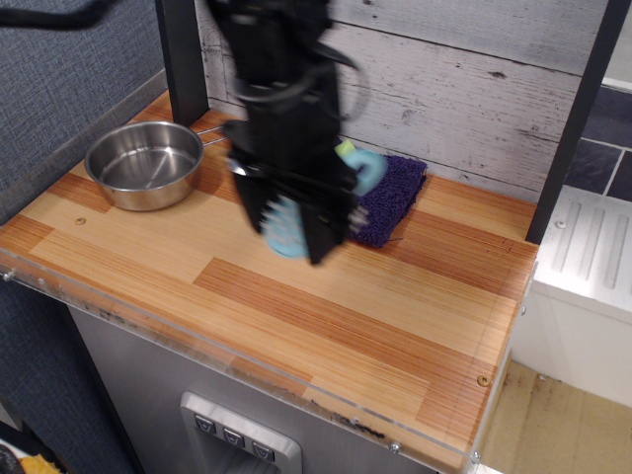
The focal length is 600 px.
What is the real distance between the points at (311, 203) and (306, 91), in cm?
5.9
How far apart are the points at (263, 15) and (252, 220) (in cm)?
14.0
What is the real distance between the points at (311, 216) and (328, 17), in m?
0.102
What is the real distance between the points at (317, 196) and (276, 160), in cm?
2.9
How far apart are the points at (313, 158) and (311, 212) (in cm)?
3.0
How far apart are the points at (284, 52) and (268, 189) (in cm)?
11.0
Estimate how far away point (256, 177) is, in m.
0.358
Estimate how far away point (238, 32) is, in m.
0.278
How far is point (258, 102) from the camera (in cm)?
29.0
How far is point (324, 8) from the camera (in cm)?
29.2
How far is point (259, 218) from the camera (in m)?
0.376
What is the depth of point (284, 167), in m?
0.320
